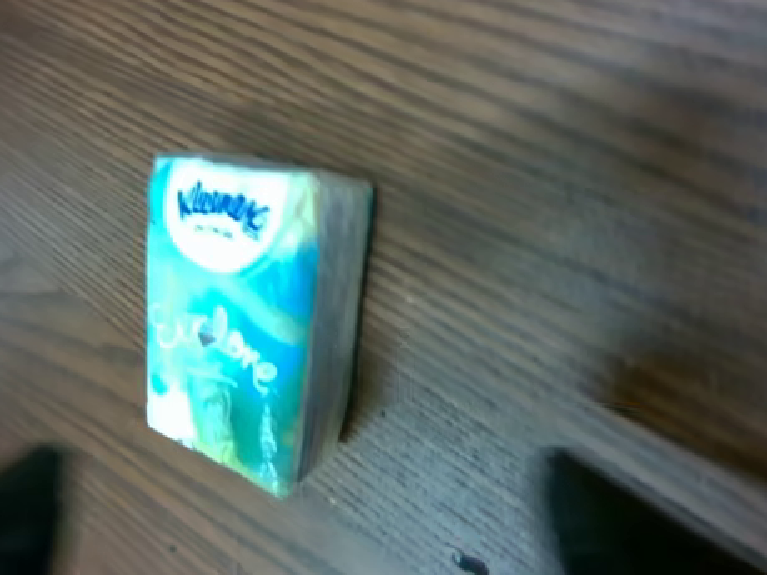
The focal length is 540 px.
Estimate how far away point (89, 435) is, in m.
0.21
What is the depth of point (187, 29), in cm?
15.6
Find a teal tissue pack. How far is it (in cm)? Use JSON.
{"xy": [259, 224], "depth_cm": 11.6}
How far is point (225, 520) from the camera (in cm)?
17.6
